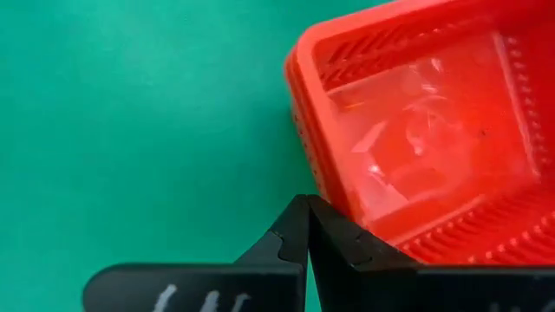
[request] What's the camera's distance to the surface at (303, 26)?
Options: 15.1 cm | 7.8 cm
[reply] 15.1 cm
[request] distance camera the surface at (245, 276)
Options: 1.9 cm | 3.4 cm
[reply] 3.4 cm
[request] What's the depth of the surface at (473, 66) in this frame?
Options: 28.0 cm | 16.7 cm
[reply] 16.7 cm
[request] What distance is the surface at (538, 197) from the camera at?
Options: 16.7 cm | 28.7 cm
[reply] 16.7 cm
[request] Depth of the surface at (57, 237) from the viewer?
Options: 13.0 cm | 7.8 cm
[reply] 13.0 cm
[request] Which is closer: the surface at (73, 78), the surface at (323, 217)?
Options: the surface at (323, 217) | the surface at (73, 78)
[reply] the surface at (323, 217)
